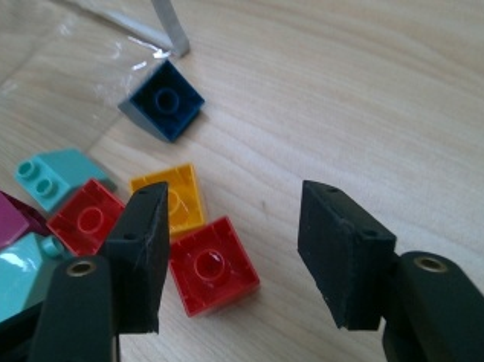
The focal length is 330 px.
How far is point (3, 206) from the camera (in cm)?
15.6
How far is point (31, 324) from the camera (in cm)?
6.4
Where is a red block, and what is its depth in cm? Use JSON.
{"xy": [212, 271], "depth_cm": 13.8}
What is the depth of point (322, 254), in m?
0.088
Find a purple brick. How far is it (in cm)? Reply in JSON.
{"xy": [2, 219], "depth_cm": 15.4}
